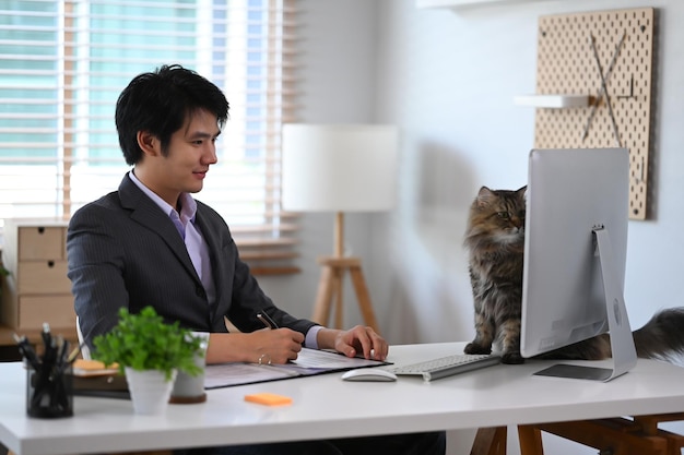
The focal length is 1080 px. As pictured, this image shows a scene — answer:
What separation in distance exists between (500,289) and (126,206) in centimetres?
90

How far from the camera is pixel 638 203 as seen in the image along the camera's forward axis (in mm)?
3396

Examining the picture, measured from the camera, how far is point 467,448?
4.12 metres

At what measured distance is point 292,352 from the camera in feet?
7.91

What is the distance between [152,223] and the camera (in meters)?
2.55

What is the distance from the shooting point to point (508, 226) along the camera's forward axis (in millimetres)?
2480

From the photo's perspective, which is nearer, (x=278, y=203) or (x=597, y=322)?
(x=597, y=322)

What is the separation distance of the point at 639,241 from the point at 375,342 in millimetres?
1272

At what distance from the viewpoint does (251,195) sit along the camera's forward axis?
4.90m

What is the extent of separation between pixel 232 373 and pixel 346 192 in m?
2.26

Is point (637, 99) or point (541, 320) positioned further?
point (637, 99)

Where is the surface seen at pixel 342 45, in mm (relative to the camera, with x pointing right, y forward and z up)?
(3, 5012, 850)

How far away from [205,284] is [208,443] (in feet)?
2.96

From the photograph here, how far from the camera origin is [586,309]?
2.43 metres

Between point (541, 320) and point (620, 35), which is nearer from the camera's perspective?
point (541, 320)

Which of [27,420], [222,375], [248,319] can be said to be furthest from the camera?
[248,319]

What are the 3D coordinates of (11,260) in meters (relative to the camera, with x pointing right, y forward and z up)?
(-1.28, 4.15, -0.13)

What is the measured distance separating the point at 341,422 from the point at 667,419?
0.83 m

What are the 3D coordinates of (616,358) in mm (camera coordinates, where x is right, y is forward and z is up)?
(615, 2408, -293)

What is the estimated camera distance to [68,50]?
4469mm

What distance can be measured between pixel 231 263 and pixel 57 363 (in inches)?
36.5

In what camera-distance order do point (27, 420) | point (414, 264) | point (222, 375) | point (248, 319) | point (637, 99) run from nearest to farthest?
point (27, 420), point (222, 375), point (248, 319), point (637, 99), point (414, 264)

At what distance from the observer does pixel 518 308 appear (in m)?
2.50
